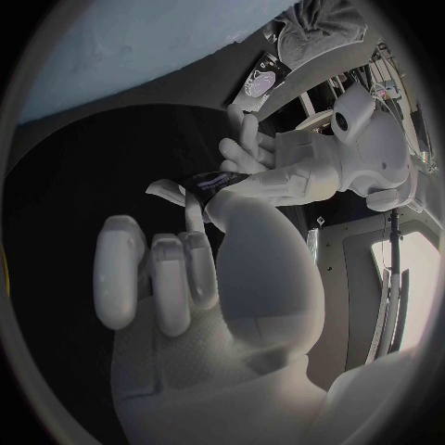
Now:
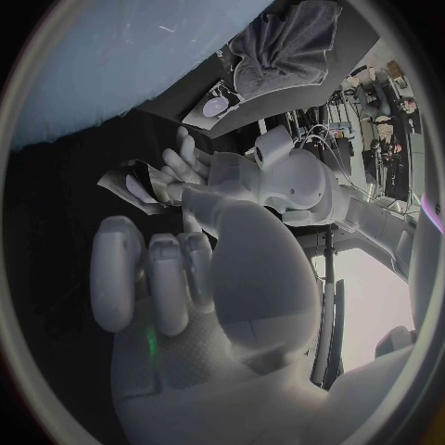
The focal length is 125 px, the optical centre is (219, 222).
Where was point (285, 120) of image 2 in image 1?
[328, 87]
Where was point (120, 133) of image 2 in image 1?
[165, 136]
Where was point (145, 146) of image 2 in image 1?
[191, 143]
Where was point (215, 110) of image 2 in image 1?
[262, 88]
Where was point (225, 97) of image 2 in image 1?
[272, 71]
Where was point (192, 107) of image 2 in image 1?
[238, 89]
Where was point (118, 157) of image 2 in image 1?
[167, 158]
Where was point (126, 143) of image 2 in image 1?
[173, 143]
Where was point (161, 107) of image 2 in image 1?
[206, 95]
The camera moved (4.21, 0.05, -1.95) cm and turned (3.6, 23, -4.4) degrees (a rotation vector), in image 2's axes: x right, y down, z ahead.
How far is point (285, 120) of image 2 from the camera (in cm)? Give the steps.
Same point in image 1: (328, 87)
Lens distortion: too large to triangulate
Depth by eye ≈ 127.6 cm
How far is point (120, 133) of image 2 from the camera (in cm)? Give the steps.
Same point in image 1: (165, 136)
Lens distortion: too large to triangulate
Depth by eye ≈ 43.2 cm
